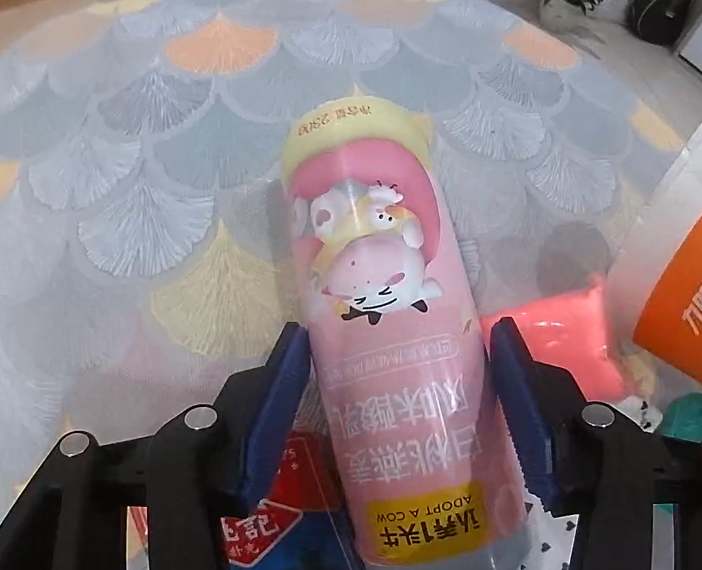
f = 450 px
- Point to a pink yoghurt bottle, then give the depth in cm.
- [381, 307], 11cm
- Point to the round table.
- [62, 177]
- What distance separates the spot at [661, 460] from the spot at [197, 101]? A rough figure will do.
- 21cm
